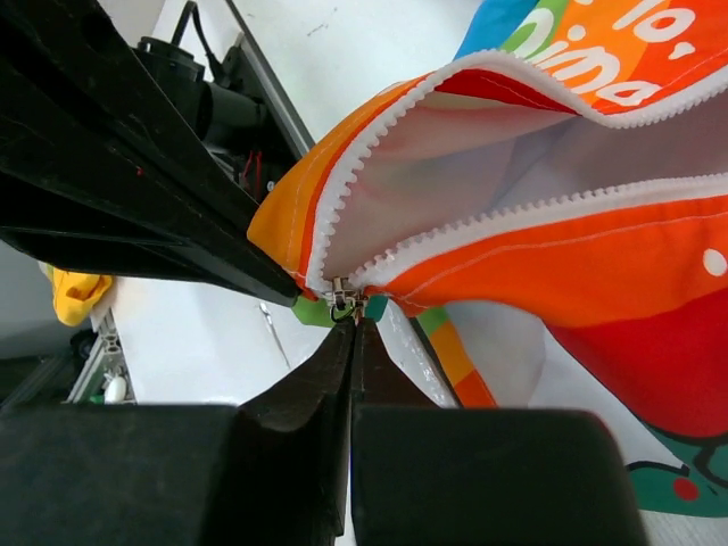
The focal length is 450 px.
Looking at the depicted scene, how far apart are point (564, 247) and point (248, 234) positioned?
0.089 m

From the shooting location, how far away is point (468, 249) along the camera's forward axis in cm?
12.3

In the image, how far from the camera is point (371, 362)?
10.2cm

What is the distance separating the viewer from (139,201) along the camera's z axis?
10.6cm

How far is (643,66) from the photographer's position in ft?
0.597

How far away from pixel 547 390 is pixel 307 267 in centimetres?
19.7

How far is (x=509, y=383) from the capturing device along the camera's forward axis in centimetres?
28.3

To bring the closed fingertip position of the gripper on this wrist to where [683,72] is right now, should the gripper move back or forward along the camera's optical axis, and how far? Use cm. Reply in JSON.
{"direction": "forward", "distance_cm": 2.3}

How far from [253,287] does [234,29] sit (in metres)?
0.467

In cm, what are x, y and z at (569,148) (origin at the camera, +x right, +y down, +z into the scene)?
(10.8, -6.7, 24.6)

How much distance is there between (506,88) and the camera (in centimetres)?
14.1

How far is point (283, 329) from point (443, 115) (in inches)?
12.63

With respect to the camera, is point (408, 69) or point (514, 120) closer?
point (514, 120)

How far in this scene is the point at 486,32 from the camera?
0.831 feet

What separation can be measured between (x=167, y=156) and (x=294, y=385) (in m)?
0.065

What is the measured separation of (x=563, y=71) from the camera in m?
0.201

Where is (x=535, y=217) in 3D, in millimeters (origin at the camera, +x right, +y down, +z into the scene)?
(45, -14, 123)

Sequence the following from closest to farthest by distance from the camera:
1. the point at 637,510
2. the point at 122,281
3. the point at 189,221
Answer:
1. the point at 637,510
2. the point at 189,221
3. the point at 122,281

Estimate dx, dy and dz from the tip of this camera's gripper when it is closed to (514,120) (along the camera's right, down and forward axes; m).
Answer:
(0.060, -0.077, 0.022)

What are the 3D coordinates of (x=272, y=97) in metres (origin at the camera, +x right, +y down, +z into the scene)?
(-0.102, -0.173, 0.446)

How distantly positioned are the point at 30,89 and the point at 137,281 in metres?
0.653

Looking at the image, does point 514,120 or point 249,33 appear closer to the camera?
point 514,120

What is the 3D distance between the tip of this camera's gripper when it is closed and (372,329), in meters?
0.019

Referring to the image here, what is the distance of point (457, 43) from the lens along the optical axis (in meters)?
0.311

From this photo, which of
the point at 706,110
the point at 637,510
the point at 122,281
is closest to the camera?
the point at 637,510

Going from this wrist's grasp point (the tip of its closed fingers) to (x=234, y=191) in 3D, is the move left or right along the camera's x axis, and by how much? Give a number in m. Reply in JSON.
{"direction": "left", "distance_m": 0.033}

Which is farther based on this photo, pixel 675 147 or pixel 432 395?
pixel 432 395
